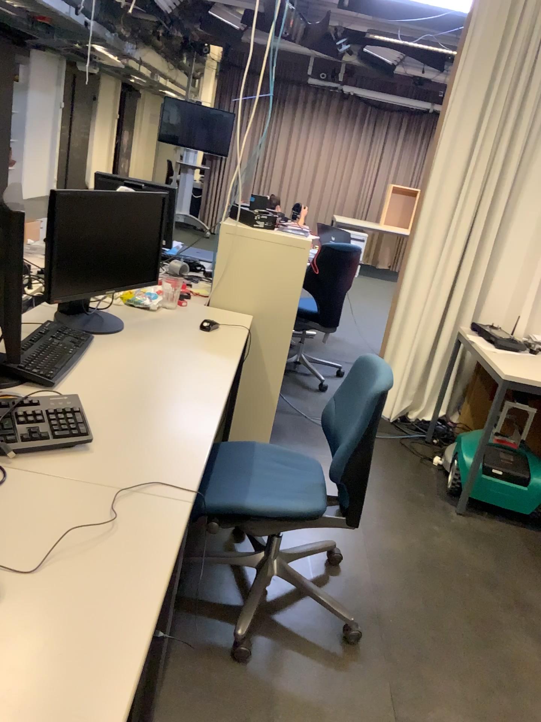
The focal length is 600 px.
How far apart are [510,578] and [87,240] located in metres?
2.12

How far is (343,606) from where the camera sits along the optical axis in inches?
84.2

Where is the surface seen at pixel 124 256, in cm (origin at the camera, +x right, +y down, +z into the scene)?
(-55, -38, 222)

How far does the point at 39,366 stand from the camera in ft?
5.70

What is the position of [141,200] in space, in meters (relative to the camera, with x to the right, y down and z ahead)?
(-0.48, -0.58, 2.19)

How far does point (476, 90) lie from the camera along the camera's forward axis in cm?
319

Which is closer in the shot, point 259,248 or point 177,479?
point 177,479

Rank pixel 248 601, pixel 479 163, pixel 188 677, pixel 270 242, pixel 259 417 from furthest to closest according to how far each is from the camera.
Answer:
1. pixel 479 163
2. pixel 259 417
3. pixel 270 242
4. pixel 248 601
5. pixel 188 677

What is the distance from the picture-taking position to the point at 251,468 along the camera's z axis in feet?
6.72

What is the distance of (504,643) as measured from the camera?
2.12 m

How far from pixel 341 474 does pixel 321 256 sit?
2024mm

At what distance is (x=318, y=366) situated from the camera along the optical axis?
4547mm

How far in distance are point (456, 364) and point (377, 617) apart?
6.28 ft

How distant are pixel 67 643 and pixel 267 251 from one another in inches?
81.3

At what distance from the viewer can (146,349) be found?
2.11 meters

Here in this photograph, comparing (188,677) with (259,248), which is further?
(259,248)

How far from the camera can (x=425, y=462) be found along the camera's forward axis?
3389 millimetres

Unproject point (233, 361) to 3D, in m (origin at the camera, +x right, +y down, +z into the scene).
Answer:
(-0.14, 0.01, 2.17)

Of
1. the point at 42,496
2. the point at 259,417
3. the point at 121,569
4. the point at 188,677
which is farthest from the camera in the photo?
the point at 259,417

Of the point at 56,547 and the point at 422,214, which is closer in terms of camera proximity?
the point at 56,547

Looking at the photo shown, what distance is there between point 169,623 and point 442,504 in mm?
1737

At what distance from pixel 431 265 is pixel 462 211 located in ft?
1.11

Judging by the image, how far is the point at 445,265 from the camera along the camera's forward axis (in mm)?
3484
